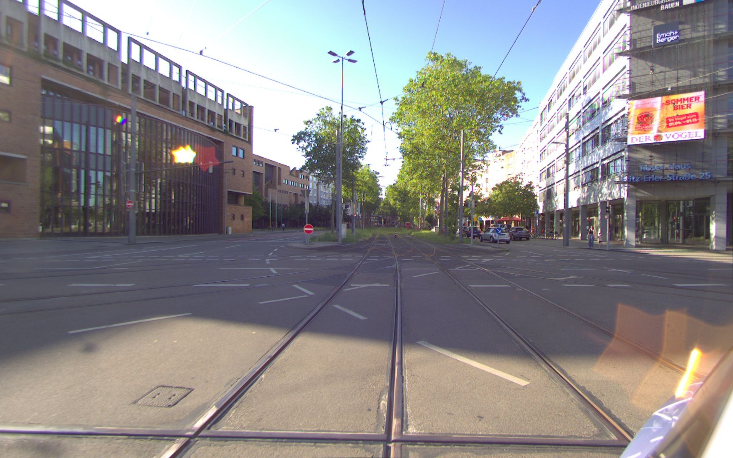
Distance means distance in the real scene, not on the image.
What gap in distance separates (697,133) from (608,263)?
19110 mm

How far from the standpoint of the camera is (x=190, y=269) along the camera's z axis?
11.6 m

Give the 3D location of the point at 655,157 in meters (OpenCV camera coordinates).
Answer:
(22.37, -4.93, 28.86)

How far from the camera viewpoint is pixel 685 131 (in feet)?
88.4

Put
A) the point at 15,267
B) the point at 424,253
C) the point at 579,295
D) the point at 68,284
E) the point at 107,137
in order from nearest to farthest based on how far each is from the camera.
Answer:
the point at 579,295, the point at 68,284, the point at 15,267, the point at 424,253, the point at 107,137

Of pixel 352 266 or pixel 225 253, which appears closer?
pixel 352 266

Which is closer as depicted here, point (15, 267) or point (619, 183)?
point (15, 267)

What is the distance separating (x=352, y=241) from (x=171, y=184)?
75.5 ft

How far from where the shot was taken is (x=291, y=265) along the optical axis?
13371 mm

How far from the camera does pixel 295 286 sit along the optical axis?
8.95 m

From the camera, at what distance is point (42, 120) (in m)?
31.2

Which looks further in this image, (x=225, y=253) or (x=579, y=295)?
(x=225, y=253)

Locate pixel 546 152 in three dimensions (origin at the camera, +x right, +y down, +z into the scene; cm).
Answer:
(3011, -1127, 6162)

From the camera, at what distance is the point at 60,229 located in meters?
32.2

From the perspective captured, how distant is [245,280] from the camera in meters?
9.77

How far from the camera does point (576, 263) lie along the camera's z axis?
15.2m

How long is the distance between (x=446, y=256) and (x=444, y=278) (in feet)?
24.3

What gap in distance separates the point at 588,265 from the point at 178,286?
1424cm

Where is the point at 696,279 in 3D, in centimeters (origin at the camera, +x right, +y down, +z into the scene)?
(961, 153, 1088)

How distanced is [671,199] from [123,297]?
40050mm

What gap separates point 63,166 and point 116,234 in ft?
25.2

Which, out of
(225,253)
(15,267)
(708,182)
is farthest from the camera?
(708,182)

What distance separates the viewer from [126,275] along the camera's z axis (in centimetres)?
1036
